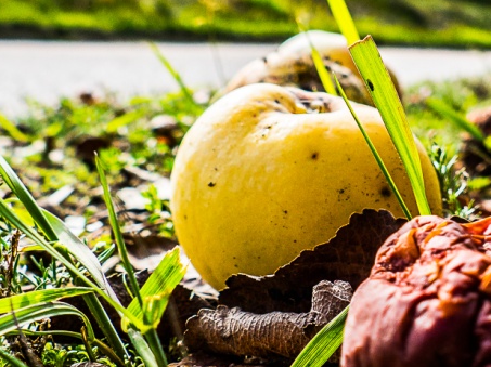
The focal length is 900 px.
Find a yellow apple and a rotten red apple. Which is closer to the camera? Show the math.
Yellow apple: pixel (280, 178), depth ~ 25.8 cm
Rotten red apple: pixel (478, 356), depth ~ 16.6 cm
Comparison: 16.6 < 25.8
Answer: rotten red apple
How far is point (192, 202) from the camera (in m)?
0.271
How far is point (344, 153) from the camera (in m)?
0.260
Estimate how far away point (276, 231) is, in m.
0.258
